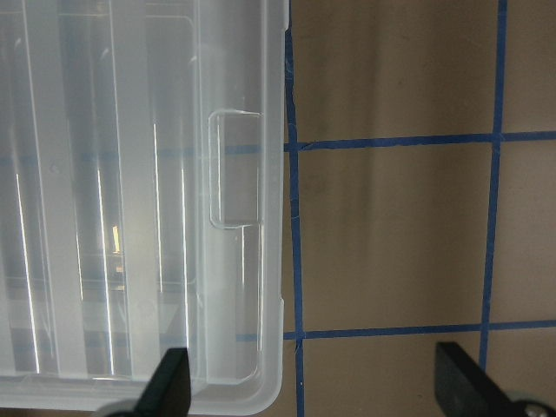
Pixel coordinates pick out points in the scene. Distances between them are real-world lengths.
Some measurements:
The point at 432,251 lies at a distance from the point at 439,248 of about 9 millimeters.
Checking the point at 177,379 against the point at 439,248, the farther from the camera turns out to be the point at 439,248.
The point at 409,70 has a depth from the camera of 453 millimeters.
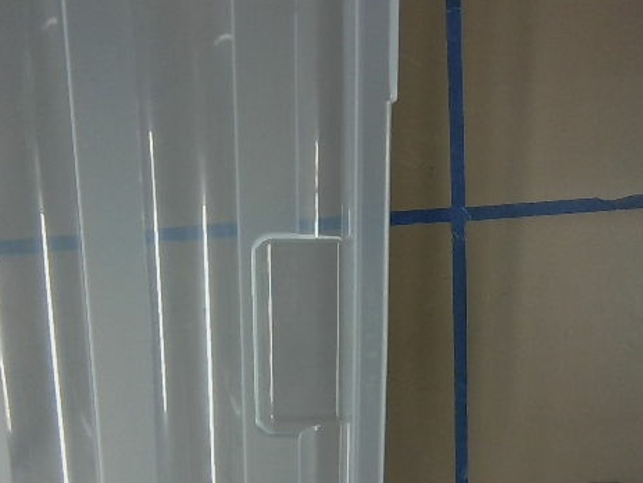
The point at 168,243 lies at a distance from the point at 582,297 of about 300 millimeters.
The point at 408,158 has a depth from the camera of 445 millimeters.
